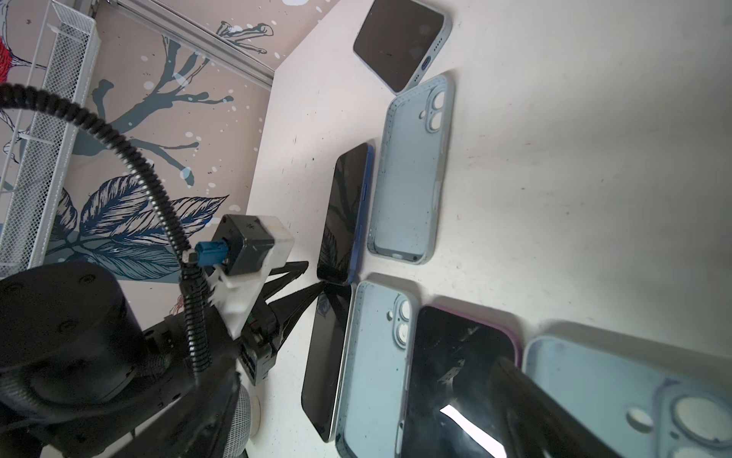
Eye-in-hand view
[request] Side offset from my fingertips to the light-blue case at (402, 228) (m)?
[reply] right by 0.04 m
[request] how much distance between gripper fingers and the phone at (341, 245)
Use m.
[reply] approx. 0.19 m
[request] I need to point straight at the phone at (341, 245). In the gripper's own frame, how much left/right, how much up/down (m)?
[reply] left by 0.02 m and down by 0.06 m
